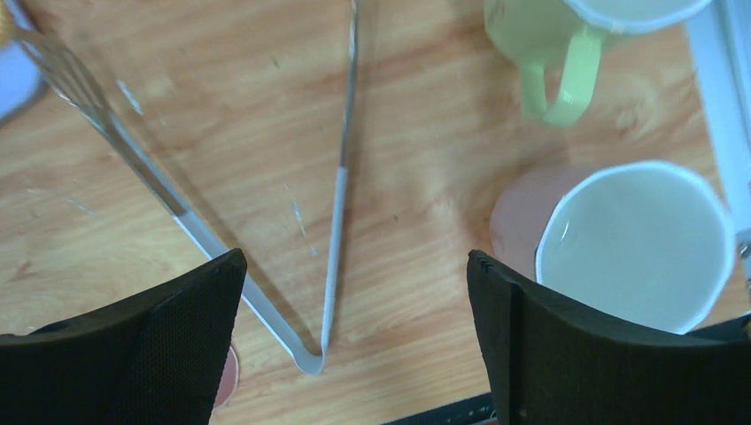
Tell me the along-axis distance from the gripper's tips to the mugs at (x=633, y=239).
3.7 centimeters in the pointing direction.
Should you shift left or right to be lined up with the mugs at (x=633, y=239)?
Right for the mugs at (x=633, y=239).
